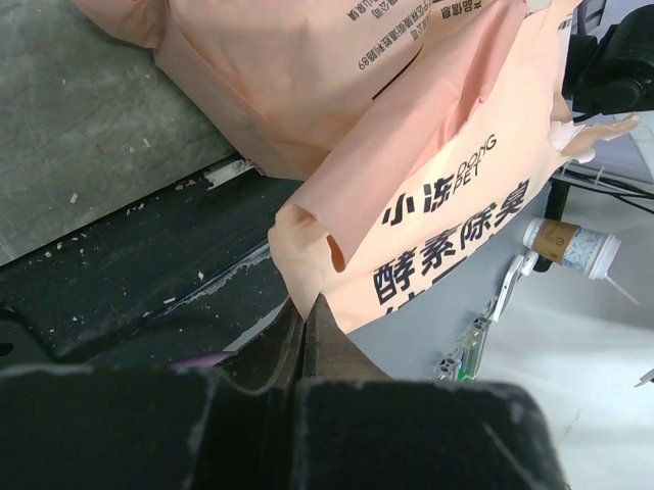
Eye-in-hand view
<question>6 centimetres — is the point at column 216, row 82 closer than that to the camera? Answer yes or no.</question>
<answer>no</answer>
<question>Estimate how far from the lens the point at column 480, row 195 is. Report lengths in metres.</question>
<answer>That's 0.175 metres.</answer>
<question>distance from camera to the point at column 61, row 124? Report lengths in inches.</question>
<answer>I'd say 6.1 inches.</answer>
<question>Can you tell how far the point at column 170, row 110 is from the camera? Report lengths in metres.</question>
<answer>About 0.183 metres.</answer>
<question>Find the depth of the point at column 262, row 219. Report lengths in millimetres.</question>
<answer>That's 250 millimetres.</answer>
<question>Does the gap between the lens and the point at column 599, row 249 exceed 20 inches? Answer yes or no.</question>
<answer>yes</answer>
